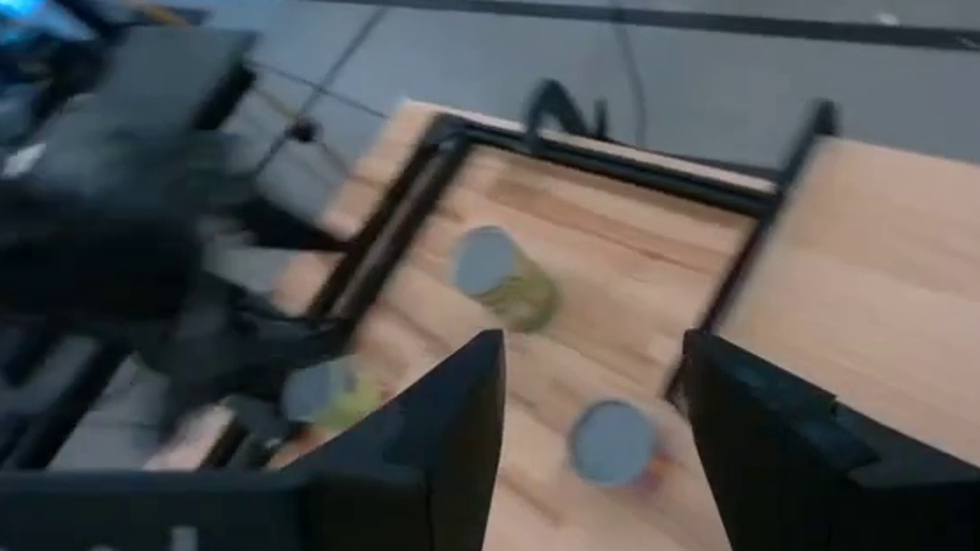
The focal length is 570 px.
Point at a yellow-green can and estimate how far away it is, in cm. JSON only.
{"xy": [499, 276], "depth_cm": 48.9}
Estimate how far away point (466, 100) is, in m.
2.194
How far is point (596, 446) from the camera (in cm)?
43.3
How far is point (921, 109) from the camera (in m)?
1.403
